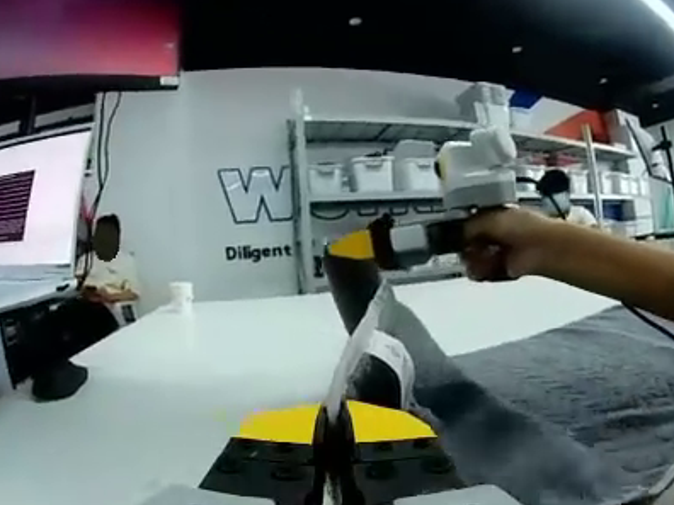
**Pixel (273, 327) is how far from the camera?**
Pixel (273, 327) sits about 72.3 centimetres away.

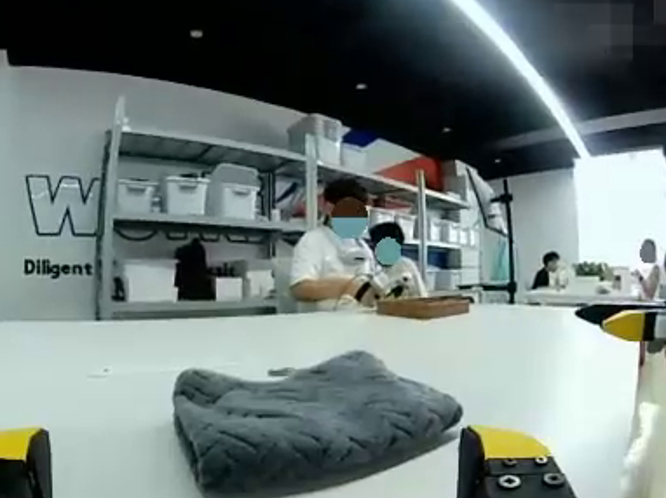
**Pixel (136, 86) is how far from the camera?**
Pixel (136, 86) sits about 261.4 centimetres away.

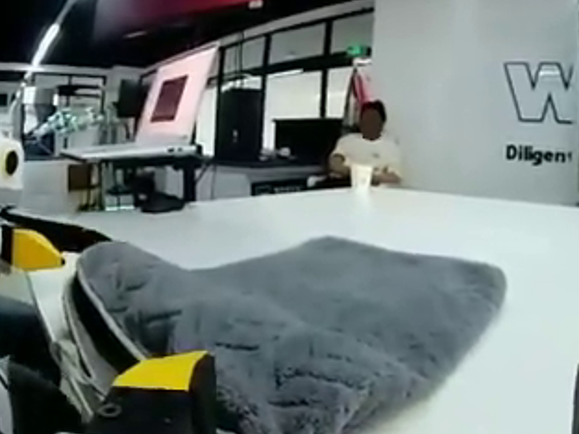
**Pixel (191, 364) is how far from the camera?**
Pixel (191, 364) sits about 10.8 centimetres away.

